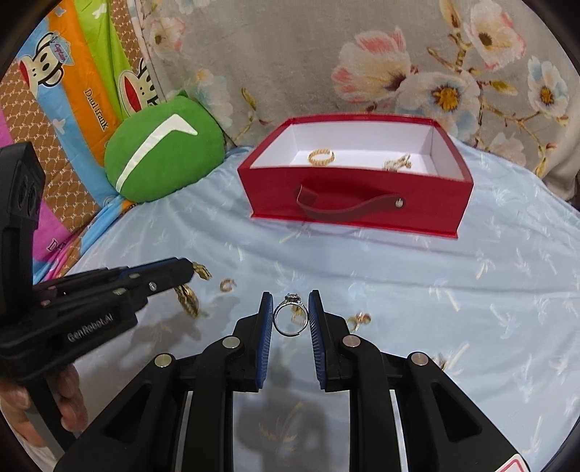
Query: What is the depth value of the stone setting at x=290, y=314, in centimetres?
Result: The stone setting at x=290, y=314 sits 22.0 cm from the camera.
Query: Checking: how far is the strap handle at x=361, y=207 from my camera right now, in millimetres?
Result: In this image, the depth of the strap handle at x=361, y=207 is roughly 258 mm.
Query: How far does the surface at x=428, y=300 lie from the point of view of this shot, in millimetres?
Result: The surface at x=428, y=300 is at a depth of 201 mm.
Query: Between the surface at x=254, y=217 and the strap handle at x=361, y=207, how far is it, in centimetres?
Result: Measured in 3D, the distance from the strap handle at x=361, y=207 to the surface at x=254, y=217 is 18.2 cm.
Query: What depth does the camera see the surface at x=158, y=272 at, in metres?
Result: The surface at x=158, y=272 is at a depth of 0.125 m.
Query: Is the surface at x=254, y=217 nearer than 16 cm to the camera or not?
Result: No.
